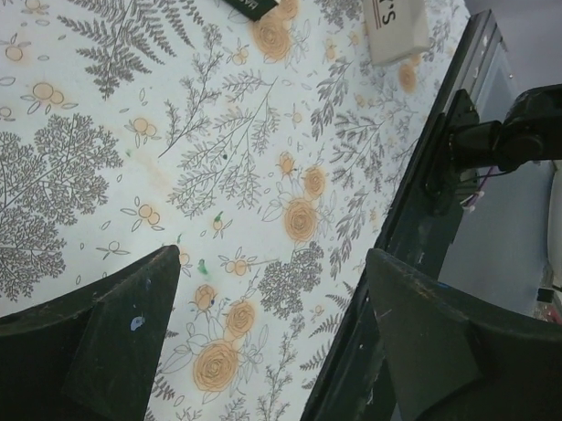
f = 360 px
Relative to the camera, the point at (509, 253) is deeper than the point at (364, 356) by 26.4 centimeters.
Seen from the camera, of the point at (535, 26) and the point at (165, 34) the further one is the point at (535, 26).
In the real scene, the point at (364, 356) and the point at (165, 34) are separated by 36.9 centimeters, point to point.
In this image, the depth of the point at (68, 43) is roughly 22.4 centimeters.
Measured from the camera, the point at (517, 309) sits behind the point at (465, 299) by 59.0 centimeters.
